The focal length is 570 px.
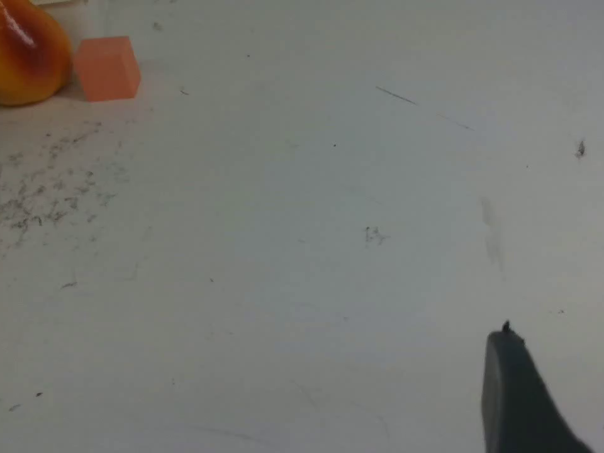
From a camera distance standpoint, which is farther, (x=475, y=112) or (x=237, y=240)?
(x=475, y=112)

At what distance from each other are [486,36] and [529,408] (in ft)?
1.523

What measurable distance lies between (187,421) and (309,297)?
0.271ft

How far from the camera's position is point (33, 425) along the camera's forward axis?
0.831 feet

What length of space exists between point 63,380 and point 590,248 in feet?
0.880

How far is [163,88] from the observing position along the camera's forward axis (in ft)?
1.536

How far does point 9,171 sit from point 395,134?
0.260 m

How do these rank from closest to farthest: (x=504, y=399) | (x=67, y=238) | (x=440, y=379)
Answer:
(x=504, y=399) < (x=440, y=379) < (x=67, y=238)

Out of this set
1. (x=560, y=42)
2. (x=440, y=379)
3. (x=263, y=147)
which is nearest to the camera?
(x=440, y=379)

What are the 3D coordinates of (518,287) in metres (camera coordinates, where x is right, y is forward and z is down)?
(0.109, 0.279, 0.030)

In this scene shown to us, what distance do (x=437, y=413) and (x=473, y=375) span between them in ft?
0.083

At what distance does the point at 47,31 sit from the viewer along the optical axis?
1.441 ft

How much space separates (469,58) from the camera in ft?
1.508

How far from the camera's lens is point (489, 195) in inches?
13.10

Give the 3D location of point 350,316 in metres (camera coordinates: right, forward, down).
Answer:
(0.024, 0.277, 0.044)

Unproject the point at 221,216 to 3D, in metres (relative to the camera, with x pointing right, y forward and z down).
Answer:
(-0.047, 0.344, -0.006)

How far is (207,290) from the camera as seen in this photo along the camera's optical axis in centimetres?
30.0

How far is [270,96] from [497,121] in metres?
0.170

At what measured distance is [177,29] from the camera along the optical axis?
551mm

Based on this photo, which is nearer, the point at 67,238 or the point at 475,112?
the point at 67,238

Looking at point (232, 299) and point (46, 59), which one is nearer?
point (232, 299)

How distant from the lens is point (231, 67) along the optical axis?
48.5 cm

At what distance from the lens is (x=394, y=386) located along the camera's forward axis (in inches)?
9.68
